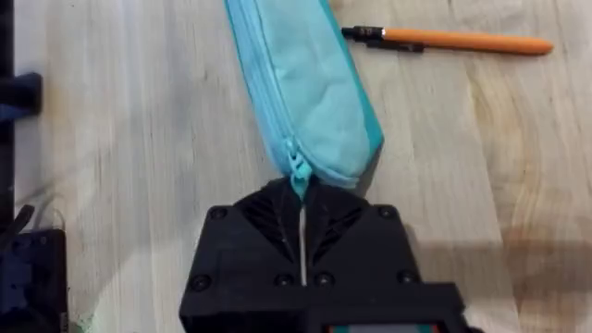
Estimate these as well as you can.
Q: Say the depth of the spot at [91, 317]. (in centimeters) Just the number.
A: 31.5
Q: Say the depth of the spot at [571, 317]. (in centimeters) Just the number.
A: 21.3
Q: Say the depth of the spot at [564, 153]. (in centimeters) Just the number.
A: 22.4
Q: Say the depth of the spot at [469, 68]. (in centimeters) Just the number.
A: 24.6
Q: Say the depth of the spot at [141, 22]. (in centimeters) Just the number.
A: 33.6
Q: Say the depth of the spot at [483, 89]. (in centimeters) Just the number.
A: 24.2
